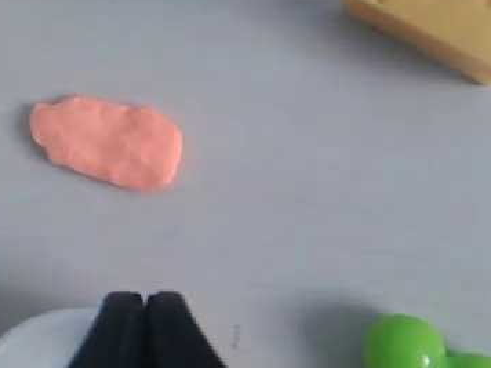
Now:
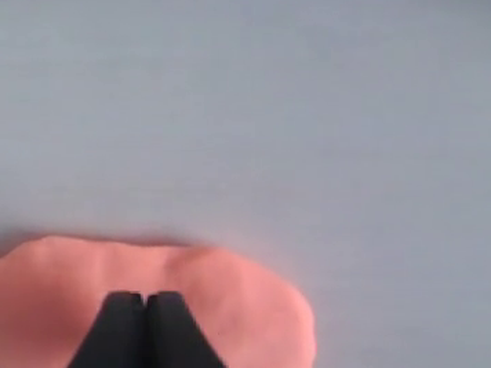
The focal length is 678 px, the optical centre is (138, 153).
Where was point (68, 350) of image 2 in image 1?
[77, 143]
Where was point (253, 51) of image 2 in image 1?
[178, 32]
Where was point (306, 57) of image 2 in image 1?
[198, 36]
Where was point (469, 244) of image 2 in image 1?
[254, 123]
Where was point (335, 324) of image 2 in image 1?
[195, 156]
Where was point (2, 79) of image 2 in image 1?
[77, 32]
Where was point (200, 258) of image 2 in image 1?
[139, 110]
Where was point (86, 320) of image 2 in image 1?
[87, 130]
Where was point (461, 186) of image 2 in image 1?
[253, 97]
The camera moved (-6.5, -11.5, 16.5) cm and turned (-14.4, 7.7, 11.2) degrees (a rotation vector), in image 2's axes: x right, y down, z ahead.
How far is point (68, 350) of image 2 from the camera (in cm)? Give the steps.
Same point in image 1: (77, 143)
Lens distortion: small
Corrected for the turn = (77, 143) rotated by (14.4, -7.7, -11.2) degrees = (-38, -11)
Shift in y = -11 − 350 = -361 px
Pixels from centre = -11 − 153 = -164 px
Depth = (focal length × move down − pixels from centre × move ahead) ÷ shift = (678 × (-11.5) − (-164) × 16.5) ÷ (-361) = (-7797 − (-2706)) ÷ (-361) = -5091 ÷ (-361) = 14.1 cm
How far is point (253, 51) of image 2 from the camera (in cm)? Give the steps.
Same point in image 1: (178, 32)
Lens distortion: small
Corrected for the turn = (178, 32) rotated by (14.4, -7.7, -11.2) degrees = (42, -153)
Shift in x = 42 − 253 = -211 px
Pixels from centre = 42 − 138 = -96 px
Depth = (focal length × move right − pixels from centre × move ahead) ÷ shift = (678 × (-6.5) − (-96) × 16.5) ÷ (-211) = (-4407 − (-1584)) ÷ (-211) = -2823 ÷ (-211) = 13.4 cm
